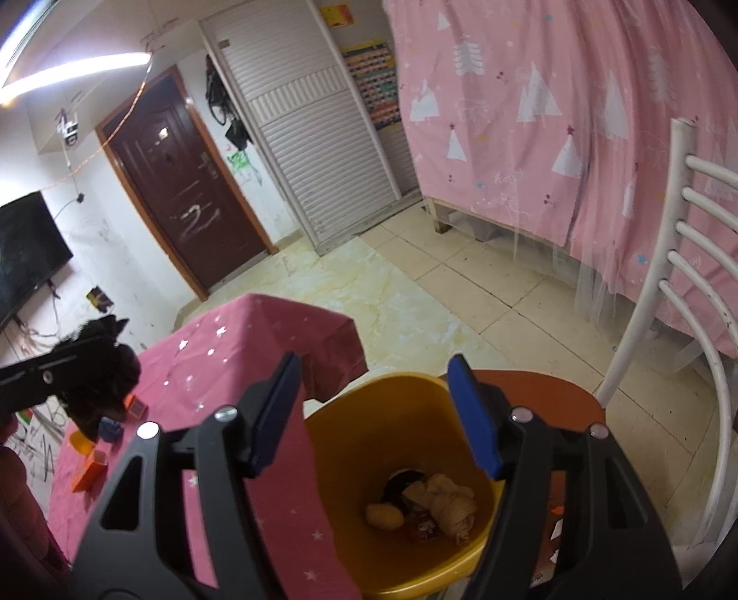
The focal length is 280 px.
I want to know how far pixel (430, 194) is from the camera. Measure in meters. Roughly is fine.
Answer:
1.48
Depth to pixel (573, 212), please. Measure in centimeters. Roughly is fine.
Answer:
75
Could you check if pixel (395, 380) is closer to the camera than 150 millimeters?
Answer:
No.
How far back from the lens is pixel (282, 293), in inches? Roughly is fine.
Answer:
74
